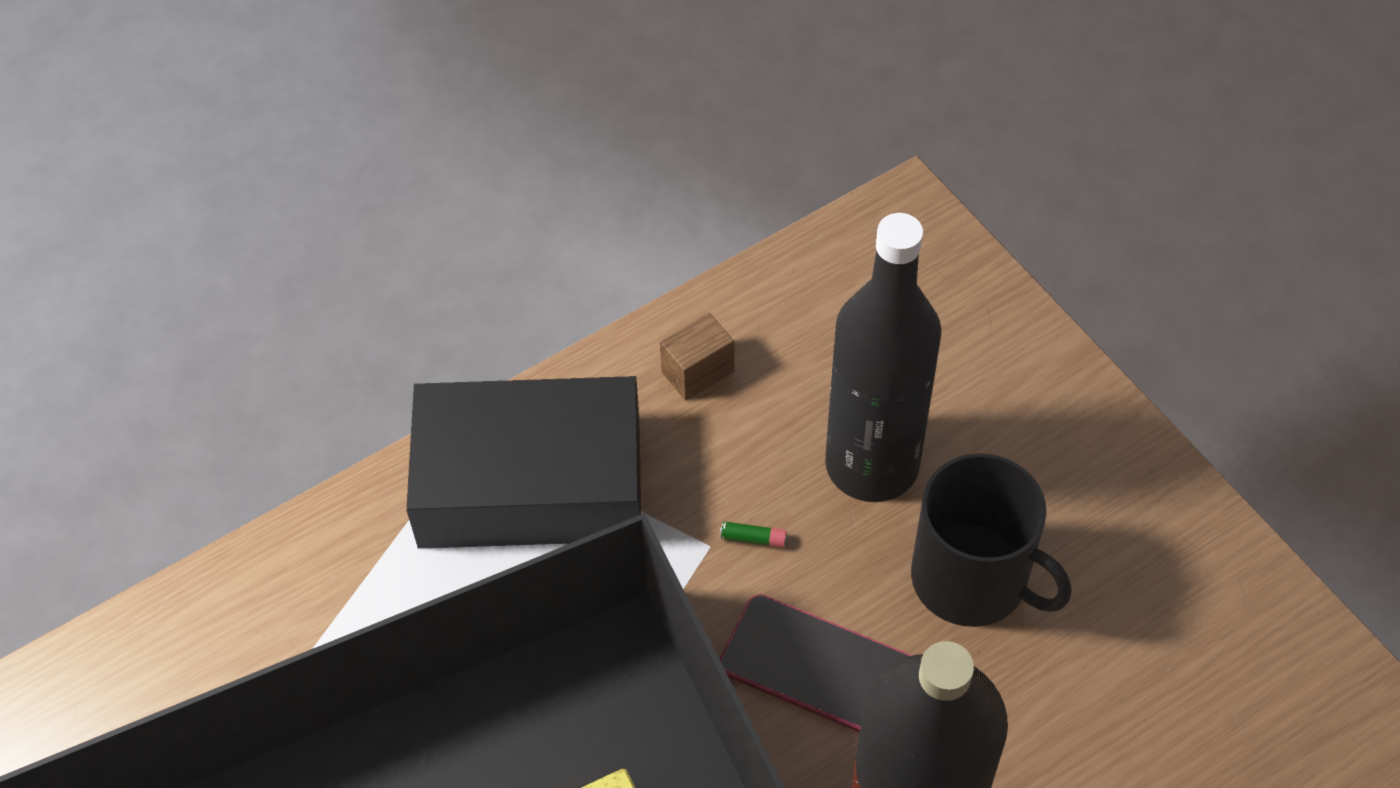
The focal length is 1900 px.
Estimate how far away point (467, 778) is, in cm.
138.0
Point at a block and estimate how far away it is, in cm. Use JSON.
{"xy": [697, 356], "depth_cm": 152.3}
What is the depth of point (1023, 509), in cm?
142.5
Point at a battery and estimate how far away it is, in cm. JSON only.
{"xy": [753, 534], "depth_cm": 147.3}
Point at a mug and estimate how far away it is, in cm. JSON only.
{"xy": [982, 525], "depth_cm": 148.3}
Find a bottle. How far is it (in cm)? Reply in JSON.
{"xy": [931, 724], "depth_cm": 110.8}
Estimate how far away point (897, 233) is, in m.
1.27
